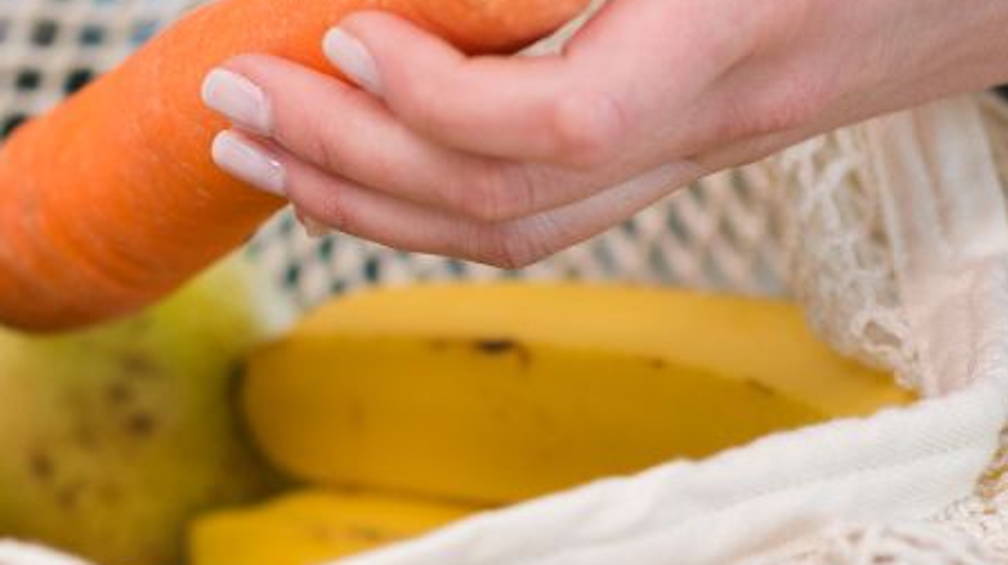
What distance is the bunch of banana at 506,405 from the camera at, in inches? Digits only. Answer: 20.1
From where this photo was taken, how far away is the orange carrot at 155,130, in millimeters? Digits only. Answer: 453
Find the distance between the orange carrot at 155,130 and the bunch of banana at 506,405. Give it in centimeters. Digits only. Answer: 9.0
